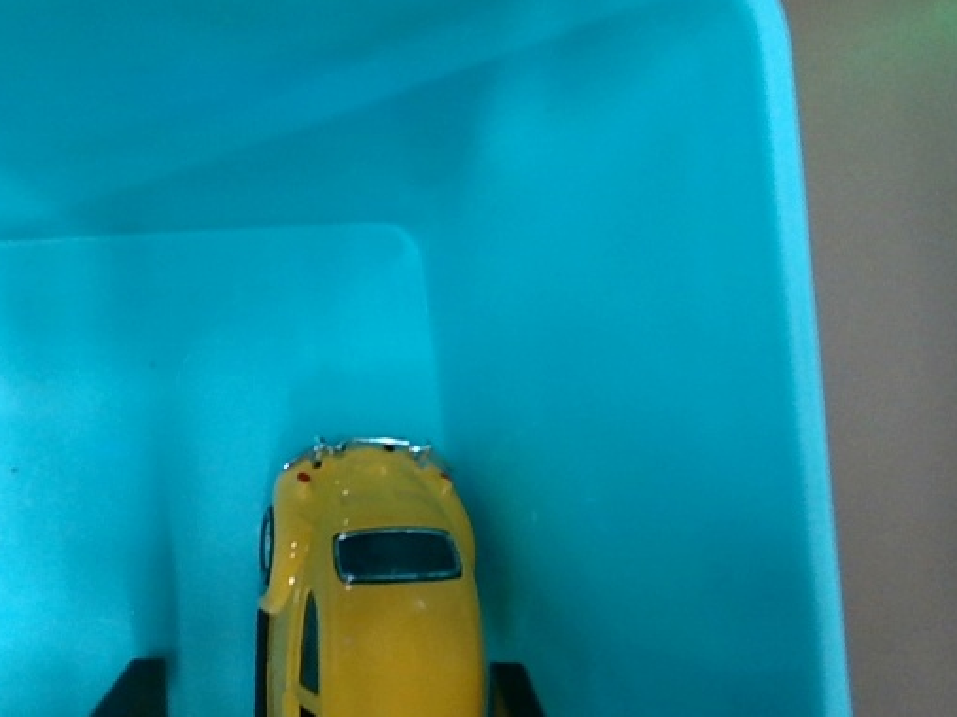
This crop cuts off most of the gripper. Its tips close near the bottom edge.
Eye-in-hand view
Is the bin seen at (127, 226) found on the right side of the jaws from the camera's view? no
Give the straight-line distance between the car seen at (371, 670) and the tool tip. It's 4.2 centimeters.
